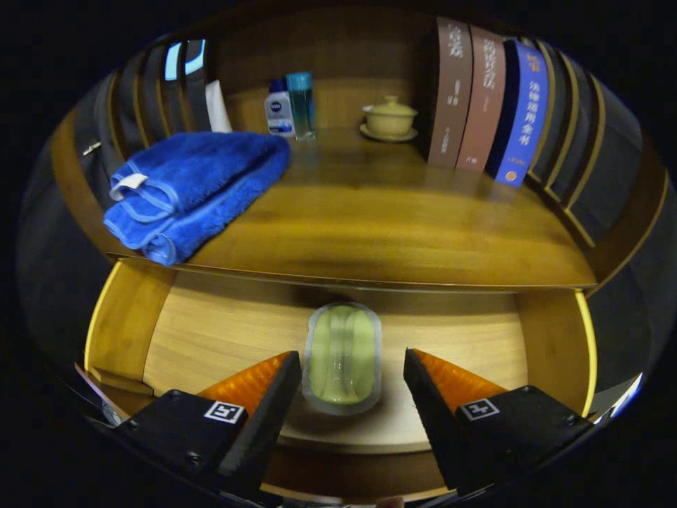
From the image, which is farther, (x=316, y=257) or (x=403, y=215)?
(x=403, y=215)

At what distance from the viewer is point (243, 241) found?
0.552ft

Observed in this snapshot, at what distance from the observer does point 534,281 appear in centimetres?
12.6

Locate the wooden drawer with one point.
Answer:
(122,331)

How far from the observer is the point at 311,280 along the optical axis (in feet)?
0.469

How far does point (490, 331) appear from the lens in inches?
8.06

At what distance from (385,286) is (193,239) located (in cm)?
14.5

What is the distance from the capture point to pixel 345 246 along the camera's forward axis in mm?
160

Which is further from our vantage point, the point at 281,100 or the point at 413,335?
the point at 281,100

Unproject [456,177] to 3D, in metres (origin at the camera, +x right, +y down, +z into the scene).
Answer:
(0.135, -0.104, 0.231)

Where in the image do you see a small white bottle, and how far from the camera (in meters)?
(280, 109), 0.295 meters

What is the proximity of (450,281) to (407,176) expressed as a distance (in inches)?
5.98

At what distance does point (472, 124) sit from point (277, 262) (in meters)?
0.263

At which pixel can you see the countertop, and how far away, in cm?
(389, 226), 17.3 cm

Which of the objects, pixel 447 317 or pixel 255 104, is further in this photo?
pixel 255 104

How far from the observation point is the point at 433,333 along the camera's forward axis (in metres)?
0.213

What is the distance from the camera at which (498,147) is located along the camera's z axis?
0.198m

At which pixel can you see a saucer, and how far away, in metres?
[389, 138], 0.285 metres

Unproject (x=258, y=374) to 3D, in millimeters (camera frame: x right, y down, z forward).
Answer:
(-45, 74, 104)

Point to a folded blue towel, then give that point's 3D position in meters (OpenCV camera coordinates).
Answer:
(196,190), at (-0.113, -0.058, 0.152)

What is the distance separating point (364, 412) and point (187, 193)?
0.856 ft

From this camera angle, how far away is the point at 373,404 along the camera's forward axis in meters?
0.166
